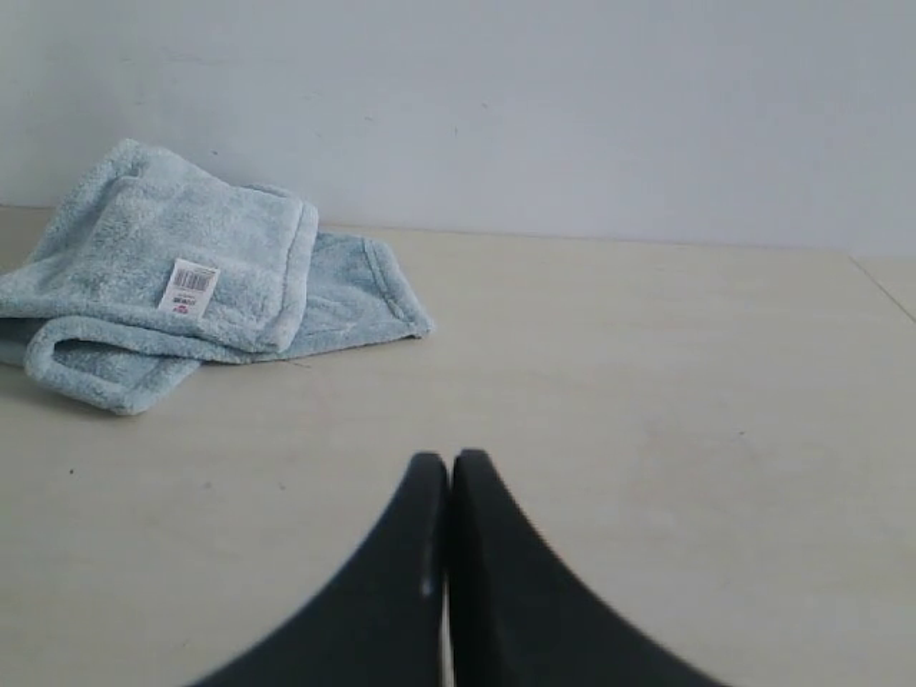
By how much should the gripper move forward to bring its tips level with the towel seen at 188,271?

37 centimeters.

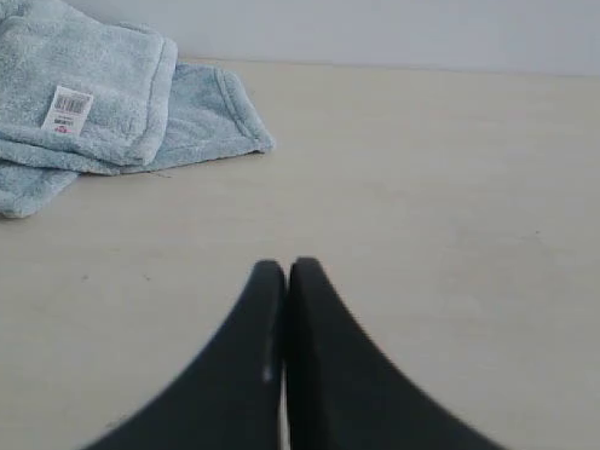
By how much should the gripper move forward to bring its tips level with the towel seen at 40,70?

38 centimeters.

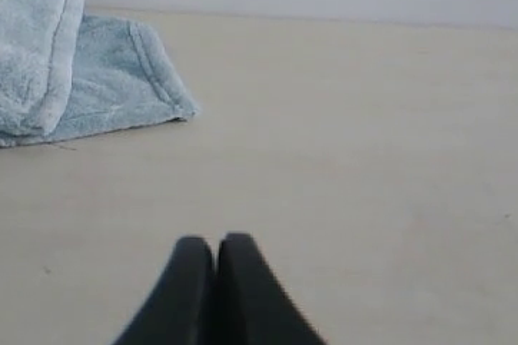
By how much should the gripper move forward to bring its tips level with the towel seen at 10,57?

38 centimeters.

